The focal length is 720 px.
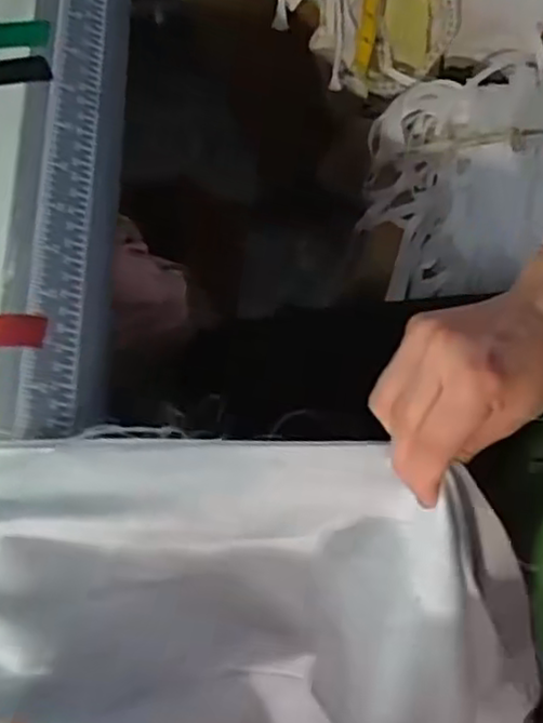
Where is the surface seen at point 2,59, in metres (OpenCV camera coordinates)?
(-0.150, -0.175, 0.448)

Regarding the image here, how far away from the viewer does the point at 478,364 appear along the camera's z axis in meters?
0.314

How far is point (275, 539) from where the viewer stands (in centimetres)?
40.4

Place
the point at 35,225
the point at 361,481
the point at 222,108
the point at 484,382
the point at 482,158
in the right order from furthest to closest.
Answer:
the point at 222,108 → the point at 482,158 → the point at 35,225 → the point at 361,481 → the point at 484,382

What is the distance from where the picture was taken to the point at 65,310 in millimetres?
412

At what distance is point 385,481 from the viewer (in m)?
0.376

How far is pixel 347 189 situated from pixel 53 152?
17.99 inches

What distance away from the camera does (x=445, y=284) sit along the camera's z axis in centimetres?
65.6

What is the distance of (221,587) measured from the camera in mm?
413

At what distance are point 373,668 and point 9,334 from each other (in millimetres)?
252

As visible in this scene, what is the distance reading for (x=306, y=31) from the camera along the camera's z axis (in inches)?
27.51

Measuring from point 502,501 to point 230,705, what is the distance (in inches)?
7.65

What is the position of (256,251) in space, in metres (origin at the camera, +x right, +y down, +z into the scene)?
(-0.015, -0.176, 1.156)

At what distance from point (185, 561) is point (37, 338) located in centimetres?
13.9

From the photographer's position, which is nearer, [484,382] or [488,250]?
[484,382]

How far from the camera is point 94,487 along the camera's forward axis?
378mm

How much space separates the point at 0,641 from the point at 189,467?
4.32 inches

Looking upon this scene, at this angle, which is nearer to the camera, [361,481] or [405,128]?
[361,481]

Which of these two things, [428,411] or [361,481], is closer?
[428,411]

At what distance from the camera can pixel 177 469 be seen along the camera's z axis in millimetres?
378

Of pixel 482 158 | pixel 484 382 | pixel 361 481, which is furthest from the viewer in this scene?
pixel 482 158

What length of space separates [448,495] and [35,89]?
1.070 ft

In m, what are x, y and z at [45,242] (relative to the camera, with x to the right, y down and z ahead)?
(-0.116, -0.065, 0.416)
